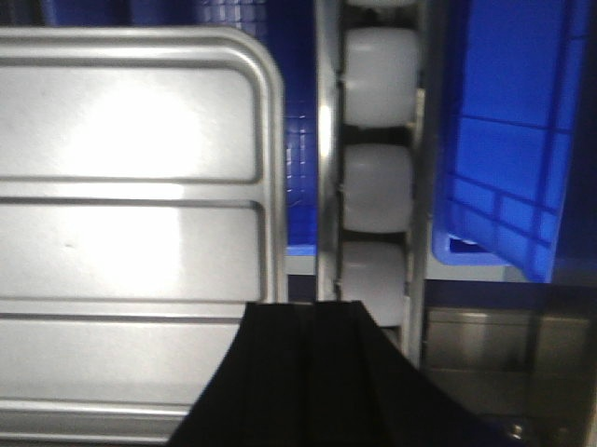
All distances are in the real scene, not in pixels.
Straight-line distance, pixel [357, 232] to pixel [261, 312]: eight centimetres.
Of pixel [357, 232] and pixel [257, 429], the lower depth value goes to pixel [257, 429].
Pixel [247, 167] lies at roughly fifteen centimetres from the camera.
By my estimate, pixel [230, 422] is seven centimetres from the camera.
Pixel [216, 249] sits sixteen centimetres from the camera.
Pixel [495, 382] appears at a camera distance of twenty centimetres.
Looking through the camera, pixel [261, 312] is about ten centimetres away.
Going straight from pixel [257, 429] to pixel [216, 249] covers nine centimetres.
